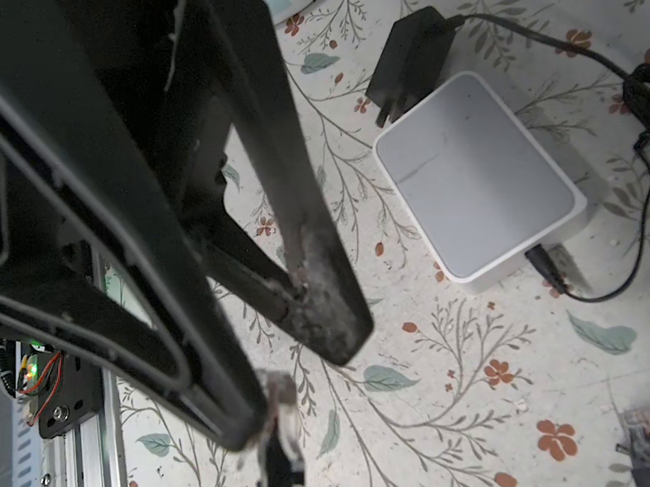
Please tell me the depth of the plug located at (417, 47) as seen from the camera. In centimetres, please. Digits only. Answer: 27.5
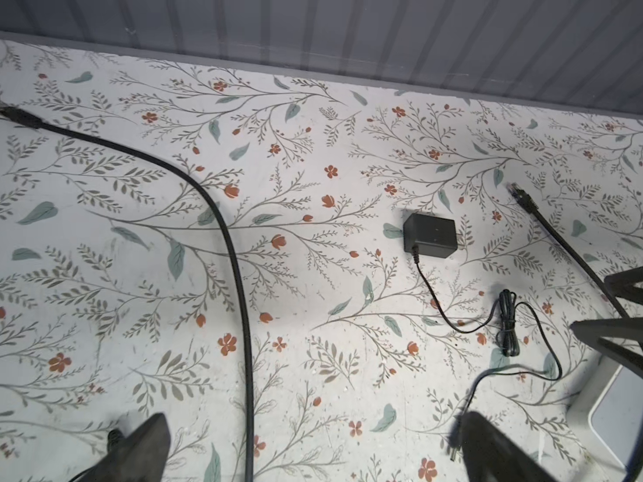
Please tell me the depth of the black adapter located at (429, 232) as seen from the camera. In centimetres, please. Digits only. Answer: 31.0
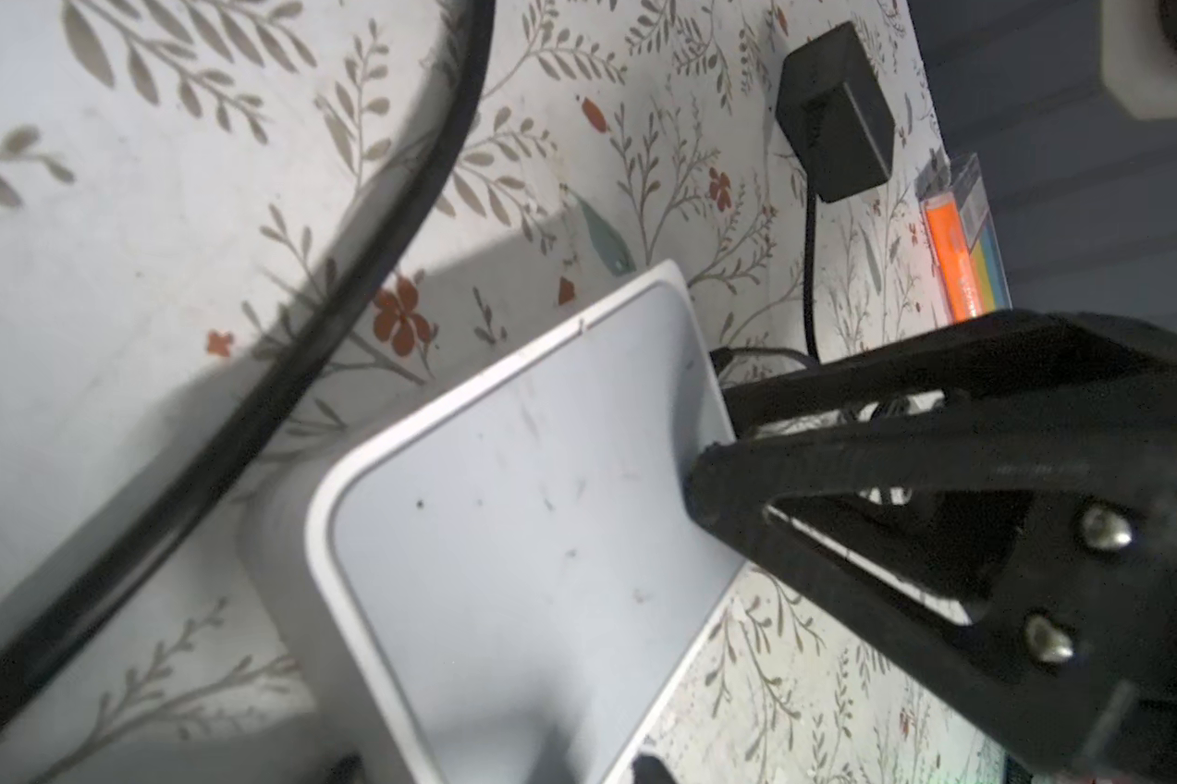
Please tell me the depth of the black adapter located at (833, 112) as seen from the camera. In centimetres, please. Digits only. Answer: 23.2
